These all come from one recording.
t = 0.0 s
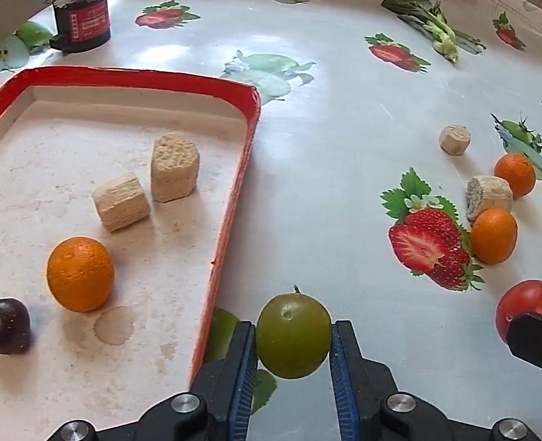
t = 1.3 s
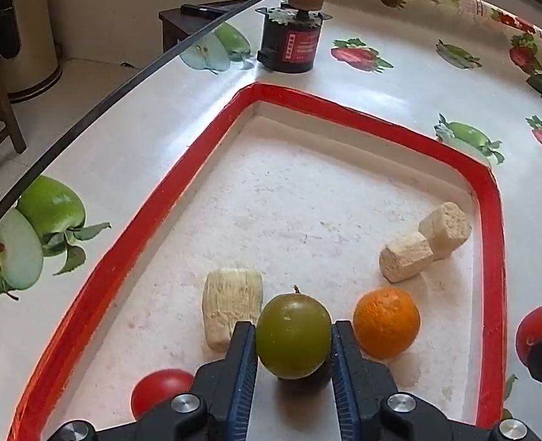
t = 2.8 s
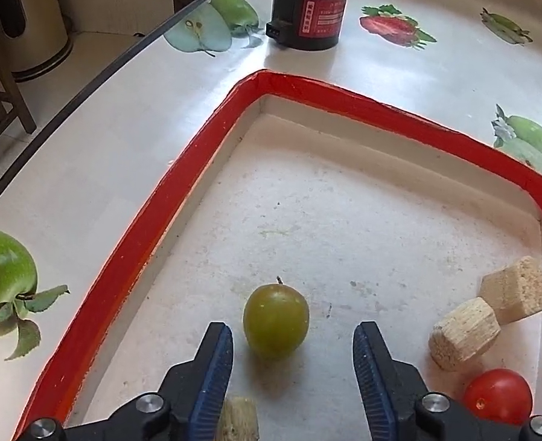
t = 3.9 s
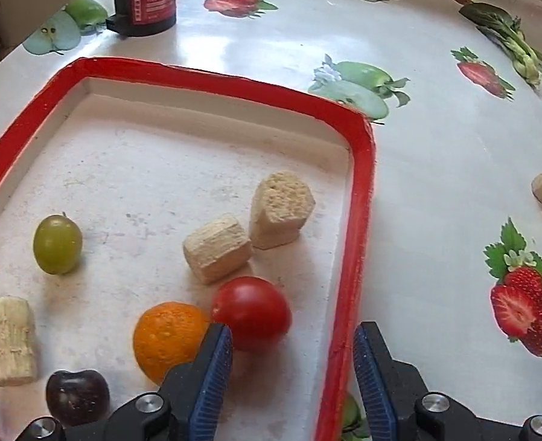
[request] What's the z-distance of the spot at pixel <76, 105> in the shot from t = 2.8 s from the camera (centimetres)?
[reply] 19.1 cm, roughly.
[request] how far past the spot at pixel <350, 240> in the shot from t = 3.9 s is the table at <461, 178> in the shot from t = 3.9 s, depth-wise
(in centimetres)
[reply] Looks like 5.7 cm.
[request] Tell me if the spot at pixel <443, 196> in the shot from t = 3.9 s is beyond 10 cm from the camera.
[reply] Yes
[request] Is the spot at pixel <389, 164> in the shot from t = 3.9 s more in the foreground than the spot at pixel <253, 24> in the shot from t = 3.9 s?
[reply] Yes
